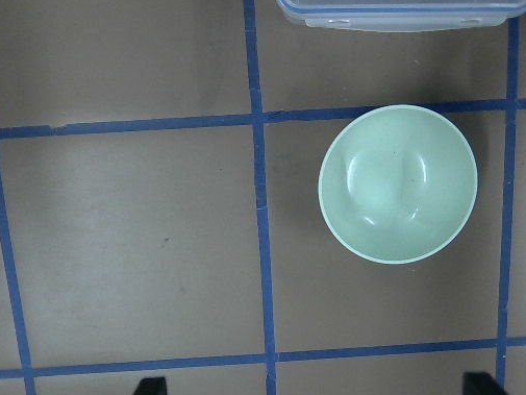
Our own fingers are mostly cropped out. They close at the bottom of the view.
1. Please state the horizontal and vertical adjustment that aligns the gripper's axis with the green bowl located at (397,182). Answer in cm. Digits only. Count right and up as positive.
10.3, 5.6
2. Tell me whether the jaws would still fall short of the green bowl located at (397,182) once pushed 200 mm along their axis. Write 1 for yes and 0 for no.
1
